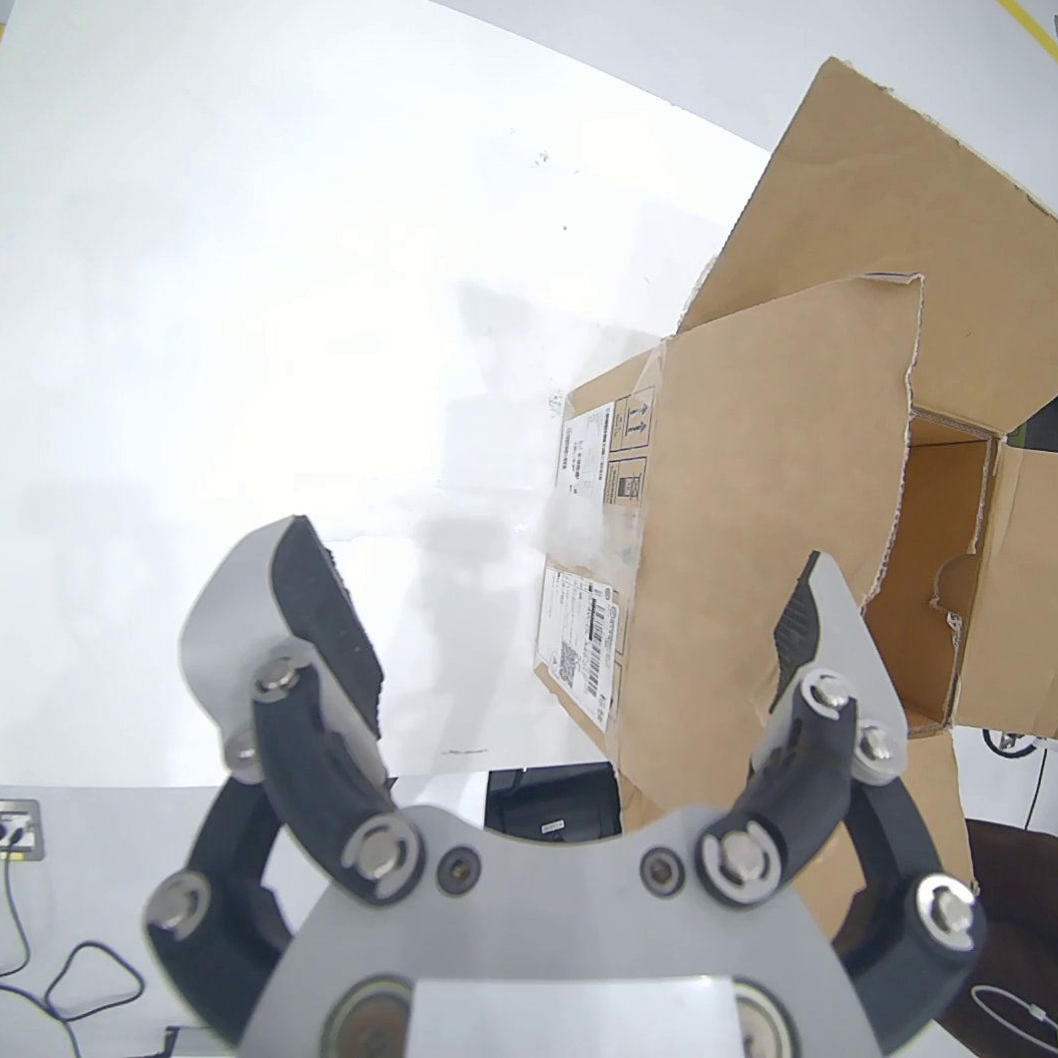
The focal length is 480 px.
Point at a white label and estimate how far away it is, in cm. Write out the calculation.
Pixel: (585, 442)
Opposite edges: (578, 494), (590, 411)
Span in the image = sqrt((590 - 578)^2 + (494 - 411)^2) = 84 px
True span ≈ 6.0 cm
Distance from the camera = focal length * true span / span in the image = 480 * 6.0 / 84 = 34.3 cm
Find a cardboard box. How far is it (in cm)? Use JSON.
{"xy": [892, 307], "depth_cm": 15.0}
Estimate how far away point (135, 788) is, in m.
0.328
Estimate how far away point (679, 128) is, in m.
0.410
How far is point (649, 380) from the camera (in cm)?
26.2
